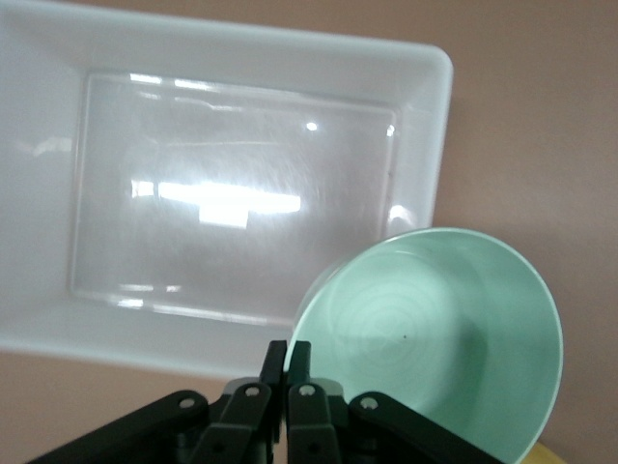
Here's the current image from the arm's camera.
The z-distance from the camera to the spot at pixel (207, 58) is 0.296 m.
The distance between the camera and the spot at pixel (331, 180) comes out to 0.349 m.
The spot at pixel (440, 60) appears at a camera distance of 0.245 m.
